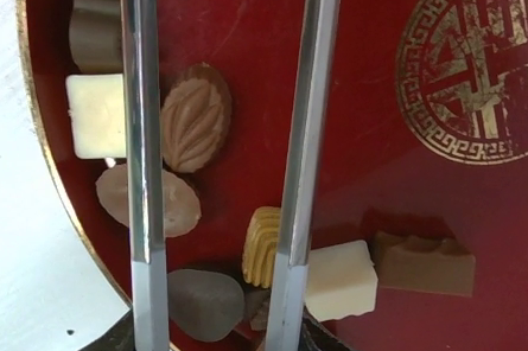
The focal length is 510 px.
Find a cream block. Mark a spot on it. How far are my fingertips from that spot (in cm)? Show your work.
Where the fingertips would meet: at (217, 305), depth ≈ 15.0 cm
Cream block: at (342, 286), depth ≈ 18.2 cm
Forward = object depth - fingertip depth = 18.2 - 15.0 = 3.2 cm
Right of the fingertips ≈ 4.4 cm
Down from the fingertips ≈ -0.3 cm
Distance = sqrt(forward^2 + right^2 + down^2) = sqrt(3.2^2 + 4.4^2 + (-0.3)^2) = 5.4 cm
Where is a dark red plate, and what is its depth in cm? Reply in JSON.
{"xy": [527, 138], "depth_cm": 17.8}
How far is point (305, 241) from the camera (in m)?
0.097
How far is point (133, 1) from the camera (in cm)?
8.9
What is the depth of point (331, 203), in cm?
19.2
